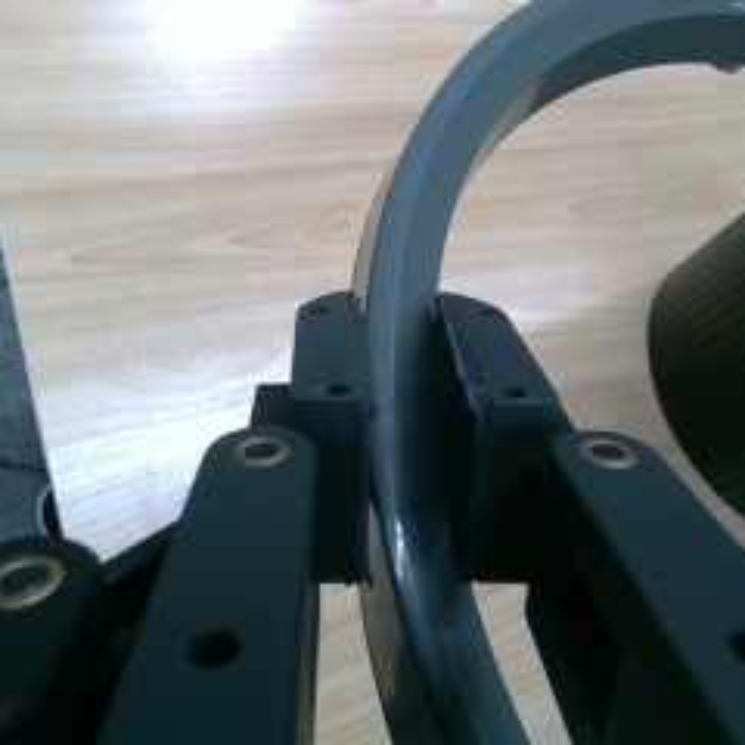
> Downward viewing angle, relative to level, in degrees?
60
